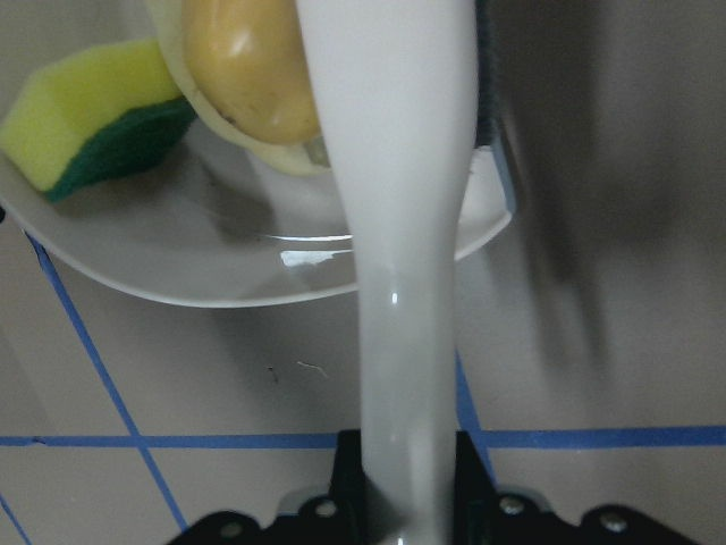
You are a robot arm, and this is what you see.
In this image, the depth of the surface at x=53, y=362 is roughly 0.356 meters.
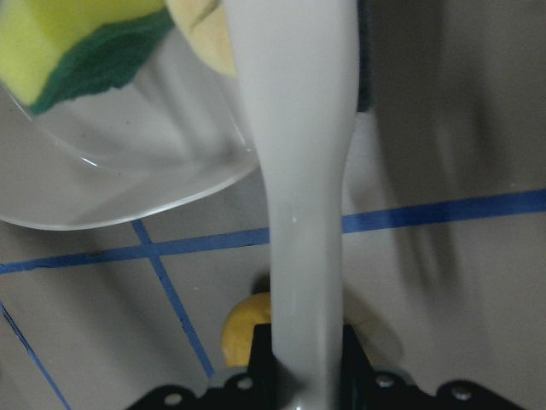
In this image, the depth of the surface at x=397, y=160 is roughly 0.171 meters.
